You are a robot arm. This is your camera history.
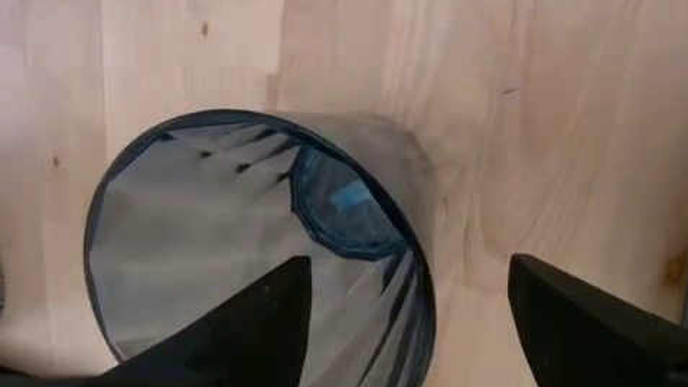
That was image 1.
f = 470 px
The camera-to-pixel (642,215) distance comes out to 18.3 cm.
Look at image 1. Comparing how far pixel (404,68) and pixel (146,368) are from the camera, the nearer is pixel (146,368).
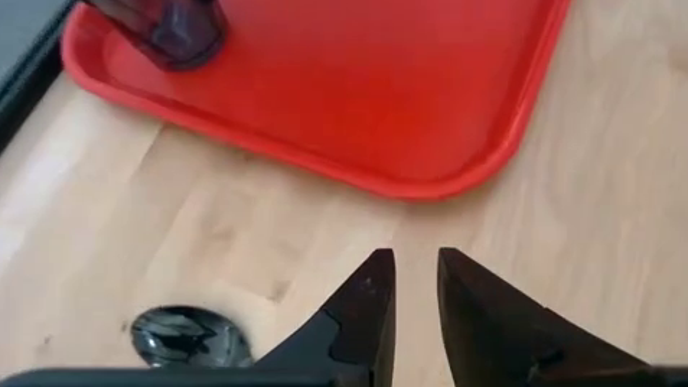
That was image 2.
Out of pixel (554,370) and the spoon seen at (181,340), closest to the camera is pixel (554,370).
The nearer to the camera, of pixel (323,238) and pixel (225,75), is pixel (323,238).
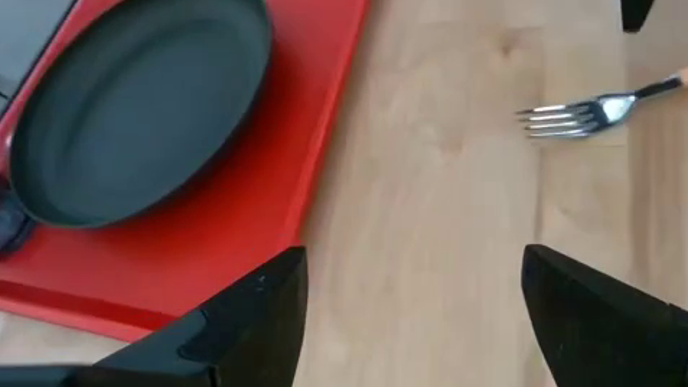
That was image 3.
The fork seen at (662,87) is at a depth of 25.4 cm.
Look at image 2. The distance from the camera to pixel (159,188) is 32.5 cm.
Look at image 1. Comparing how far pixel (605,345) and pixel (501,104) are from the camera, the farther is pixel (501,104).
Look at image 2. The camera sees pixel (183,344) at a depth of 25.9 cm.
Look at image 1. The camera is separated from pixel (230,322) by 7.1 cm.
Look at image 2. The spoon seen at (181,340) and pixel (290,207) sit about 9.9 cm from each other.
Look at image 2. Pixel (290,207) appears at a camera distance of 30.0 cm.
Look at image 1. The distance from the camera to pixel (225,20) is 20.9 cm.
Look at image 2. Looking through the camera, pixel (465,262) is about 9.5 cm away.
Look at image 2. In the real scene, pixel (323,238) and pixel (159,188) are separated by 12.3 cm, point to point.
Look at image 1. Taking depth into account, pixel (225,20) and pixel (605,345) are 19.6 cm apart.
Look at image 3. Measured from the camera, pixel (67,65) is 43.9 cm away.
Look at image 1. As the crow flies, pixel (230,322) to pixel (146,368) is 1.4 cm.
